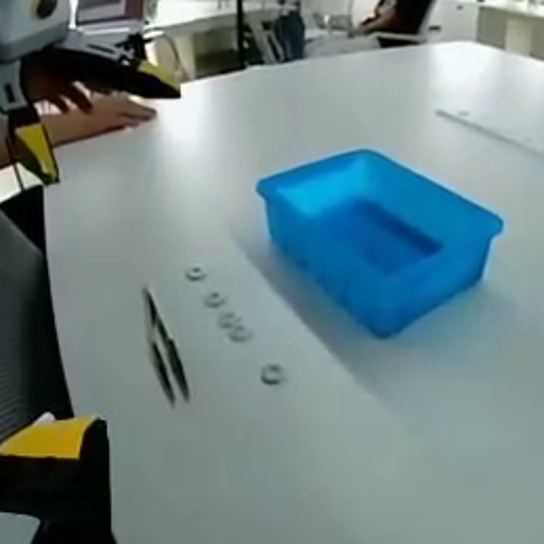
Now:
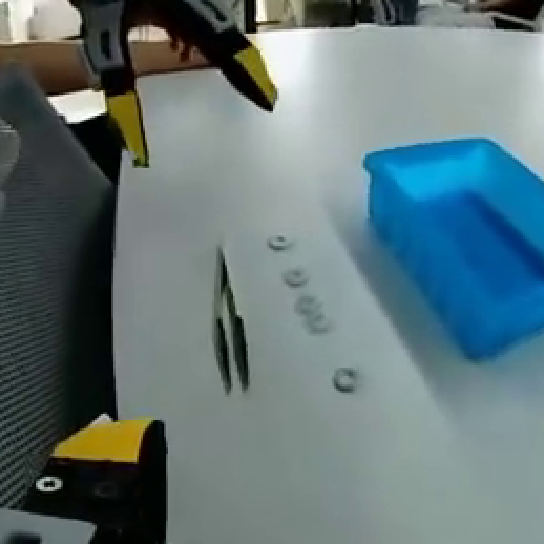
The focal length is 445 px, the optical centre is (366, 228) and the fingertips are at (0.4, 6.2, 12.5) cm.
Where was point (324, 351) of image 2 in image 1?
[249, 355]
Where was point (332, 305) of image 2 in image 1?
[250, 317]
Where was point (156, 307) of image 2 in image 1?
[98, 346]
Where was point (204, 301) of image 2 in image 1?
[139, 333]
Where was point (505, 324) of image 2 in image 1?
[403, 303]
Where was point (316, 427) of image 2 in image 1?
[249, 419]
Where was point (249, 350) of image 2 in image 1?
[184, 366]
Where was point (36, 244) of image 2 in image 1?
out of view
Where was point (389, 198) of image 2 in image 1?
[286, 218]
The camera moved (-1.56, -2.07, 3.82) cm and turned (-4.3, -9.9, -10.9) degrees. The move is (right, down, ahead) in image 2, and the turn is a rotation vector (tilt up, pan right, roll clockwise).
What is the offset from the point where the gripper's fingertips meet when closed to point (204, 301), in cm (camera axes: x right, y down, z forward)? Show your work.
In image 1: (139, 333)
Lens distortion: too large to triangulate
Depth by eye: about 27.0 cm
Right of the camera: about -10.4 cm
Down from the camera: about 4.7 cm
Offset = (right, down, depth) - fingertips = (-10.4, 4.7, 27.0) - (0.4, 6.2, 12.5) = (-10.8, -1.5, 14.5) cm
Between the fingers? no
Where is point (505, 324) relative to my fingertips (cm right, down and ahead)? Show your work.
In image 1: (403, 303)
Lens distortion: too large to triangulate
Depth by eye: about 22.4 cm
Right of the camera: about 7.3 cm
Down from the camera: about 5.1 cm
Offset = (right, down, depth) - fingertips = (7.3, 5.1, 22.4) - (0.4, 6.2, 12.5) = (6.9, -1.1, 9.9) cm
Between the fingers? no
